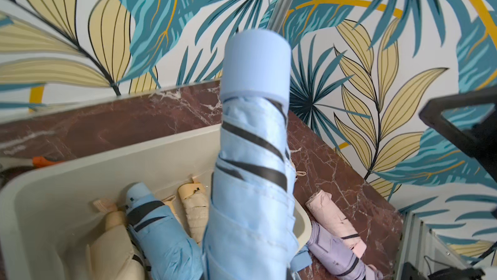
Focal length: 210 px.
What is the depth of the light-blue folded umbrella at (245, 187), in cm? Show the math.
True size ≈ 2.9 cm
Edges: (211, 187), (293, 187)
Size in pixels = 293 − 211 = 82 px
Depth = focal length × true size ÷ size in pixels = 210 × 2.9 ÷ 82 = 7.4 cm
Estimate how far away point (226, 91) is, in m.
0.077
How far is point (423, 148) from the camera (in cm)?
60.8
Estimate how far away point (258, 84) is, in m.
0.073
